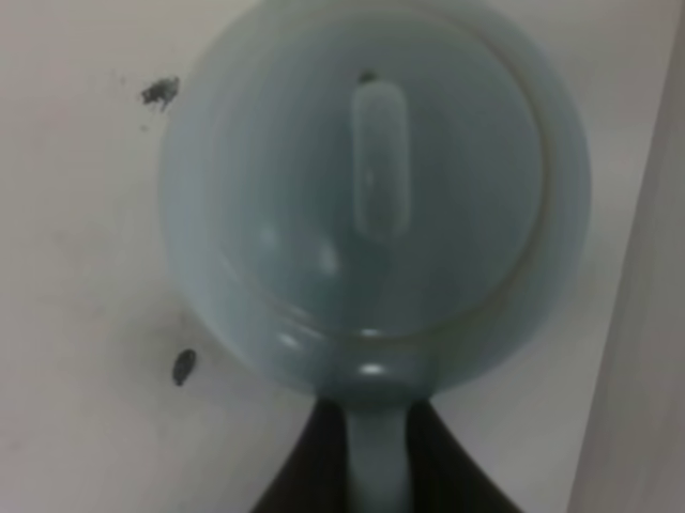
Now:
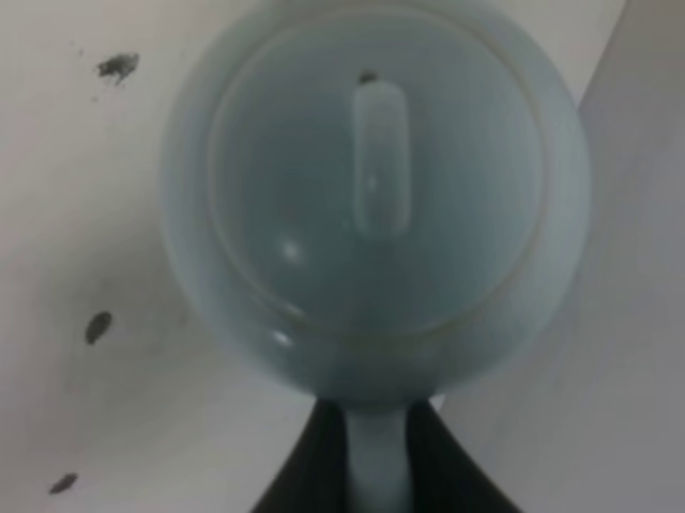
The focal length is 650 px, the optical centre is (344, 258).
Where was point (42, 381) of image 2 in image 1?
[137, 426]
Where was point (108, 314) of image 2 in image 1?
[192, 352]
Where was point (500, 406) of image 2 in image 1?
[655, 438]
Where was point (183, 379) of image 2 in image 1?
[281, 420]
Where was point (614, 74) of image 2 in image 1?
out of view
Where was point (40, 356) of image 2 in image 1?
[131, 399]
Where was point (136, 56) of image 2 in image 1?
[176, 79]
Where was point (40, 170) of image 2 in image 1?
[102, 204]
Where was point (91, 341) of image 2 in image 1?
[180, 380]
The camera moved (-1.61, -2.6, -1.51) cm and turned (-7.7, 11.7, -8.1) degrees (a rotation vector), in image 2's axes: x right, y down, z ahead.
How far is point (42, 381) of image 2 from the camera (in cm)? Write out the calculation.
Match in image 1: (137, 426)
Lens distortion: small
Without the rotation = (137, 426) rotated by (7.7, -11.7, 8.1) degrees = (-32, 304)
Shift in y = 304 − 381 = -77 px
Pixels from centre = 304 − 258 = 46 px
Depth = (focal length × move down − pixels from centre × move ahead) / shift = (650 × (-2.6) − 46 × (-1.51)) / (-77) = (-1690 − (-69.46)) / (-77) = -1620.54 / (-77) = 21.0 cm
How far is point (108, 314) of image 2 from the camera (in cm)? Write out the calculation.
Match in image 1: (192, 352)
Lens distortion: small
Without the rotation = (192, 352) rotated by (7.7, -11.7, 8.1) degrees = (39, 234)
Shift in y = 234 − 314 = -80 px
Pixels from centre = 234 − 258 = -24 px
Depth = (focal length × move down − pixels from centre × move ahead) / shift = (650 × (-2.6) − (-24) × (-1.51)) / (-80) = (-1690 − 36.24) / (-80) = -1726.24 / (-80) = 21.6 cm
